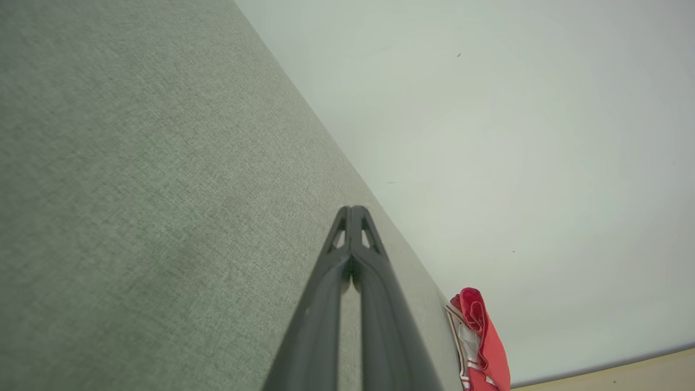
1. From point x=449, y=20, how far is point x=403, y=26, in millimeters?
77mm.
2. From where this photo was taken, how far away is point x=403, y=26, in millimeters?
416mm.
3. How far does the camera sit from point x=449, y=20, in millimeters?
421mm.
4. how far away is point x=419, y=38 from the camera in this shot
I need it in millimeters.
421mm.
5. point x=415, y=66 further than 900mm from cam
(Y/N)
N.
6. Say how far point x=419, y=38 is from point x=415, y=66. I need it in millimeters.
41mm.
